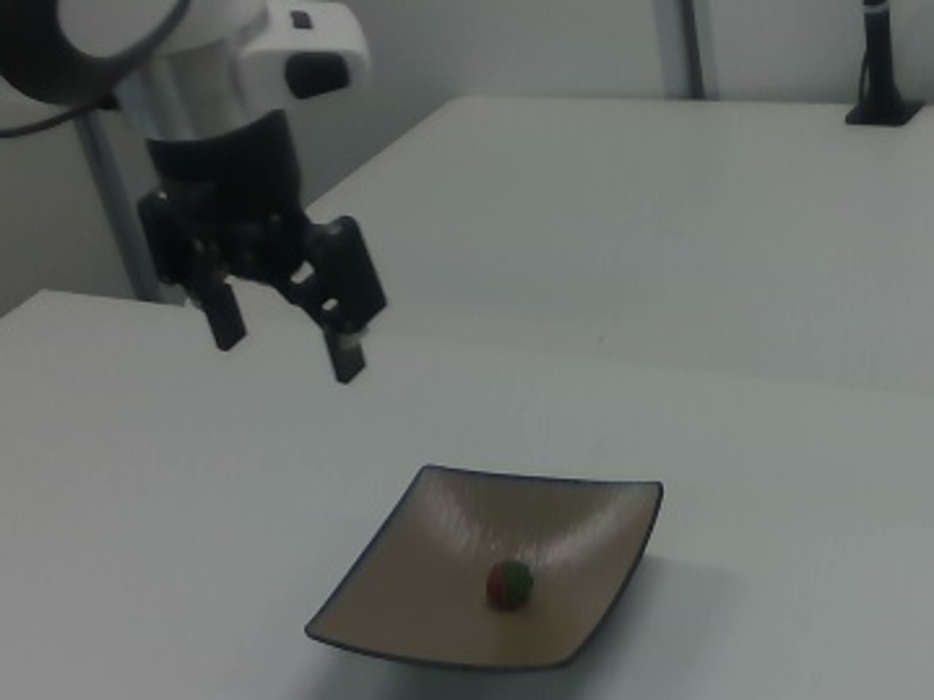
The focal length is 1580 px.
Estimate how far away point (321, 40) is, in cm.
79.6
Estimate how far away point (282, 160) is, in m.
0.836
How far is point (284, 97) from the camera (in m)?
0.803
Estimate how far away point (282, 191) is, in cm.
84.0
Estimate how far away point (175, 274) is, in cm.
92.6
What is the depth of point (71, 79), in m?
0.694
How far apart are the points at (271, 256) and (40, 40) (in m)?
0.213
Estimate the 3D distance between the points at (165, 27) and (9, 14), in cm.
8.3
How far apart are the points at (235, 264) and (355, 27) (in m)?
0.155
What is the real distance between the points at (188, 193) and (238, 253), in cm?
5.1
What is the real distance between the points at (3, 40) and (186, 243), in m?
0.268
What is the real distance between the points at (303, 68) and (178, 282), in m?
0.189
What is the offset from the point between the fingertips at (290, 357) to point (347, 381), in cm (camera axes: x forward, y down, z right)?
-3.0, 1.5, 3.8
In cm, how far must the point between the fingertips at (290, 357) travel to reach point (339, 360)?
5.3
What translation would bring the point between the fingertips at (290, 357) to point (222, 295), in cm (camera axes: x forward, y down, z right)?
0.2, -3.7, -4.0
